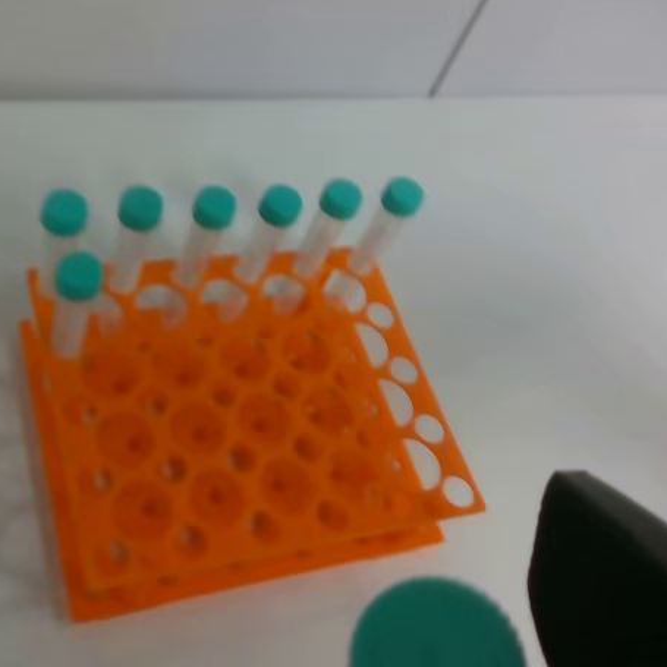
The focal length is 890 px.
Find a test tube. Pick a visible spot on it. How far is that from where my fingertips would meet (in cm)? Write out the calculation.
Where the fingertips would meet: at (235, 536), depth ≈ 12.4 cm
Test tube: at (78, 274), depth ≈ 38.9 cm
Forward = object depth - fingertip depth = 38.9 - 12.4 = 26.5 cm
Right of the fingertips ≈ -6.2 cm
Down from the fingertips ≈ -5.0 cm
Distance = √(forward² + right² + down²) = √(26.5² + (-6.2)² + (-5.0)²) = 27.7 cm
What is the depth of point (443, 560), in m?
0.50
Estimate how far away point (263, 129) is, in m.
0.67
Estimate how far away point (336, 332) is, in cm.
52.6
